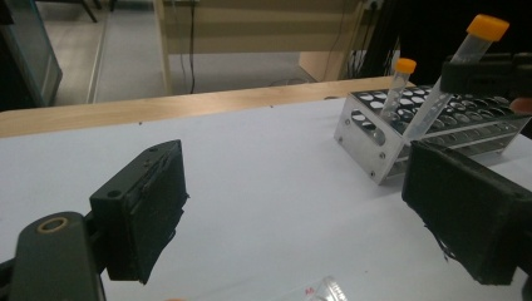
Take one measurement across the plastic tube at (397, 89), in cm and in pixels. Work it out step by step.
True size ≈ 7.2 cm
Opposite edges: (387, 120), (407, 60)
Size in pixels = √((407 − 387)² + (120 − 60)²) = 63 px
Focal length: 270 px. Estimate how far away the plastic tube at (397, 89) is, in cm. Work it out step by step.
Distance = focal length × true size / size in pixels = 270 × 7.2 / 63 = 30.9 cm
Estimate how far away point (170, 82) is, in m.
1.594
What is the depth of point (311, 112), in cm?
44.8
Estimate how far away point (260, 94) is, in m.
0.520
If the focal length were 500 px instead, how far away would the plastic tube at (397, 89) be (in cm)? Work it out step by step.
Distance = focal length × true size / size in pixels = 500 × 7.2 / 63 = 57.1 cm
